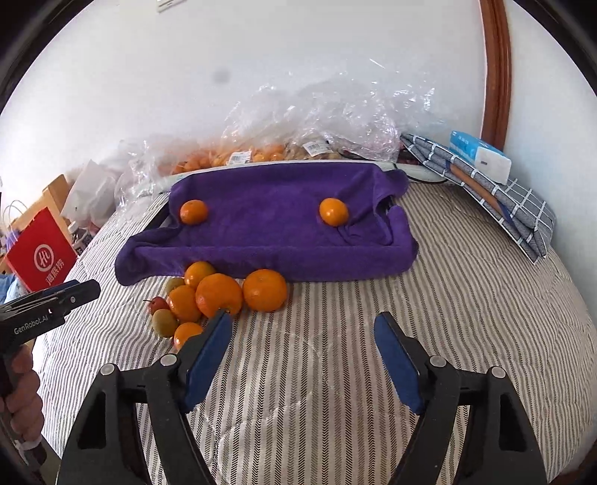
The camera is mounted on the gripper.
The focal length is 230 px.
### So how far away from us is the purple towel in this picture?
It's about 29.6 cm away.

### So how far away from us is the orange at column 264, row 287 in this picture?
It's about 19.2 cm away.

### Ignore everything else; how wide is the orange at column 264, row 287?
Approximately 3.9 cm.

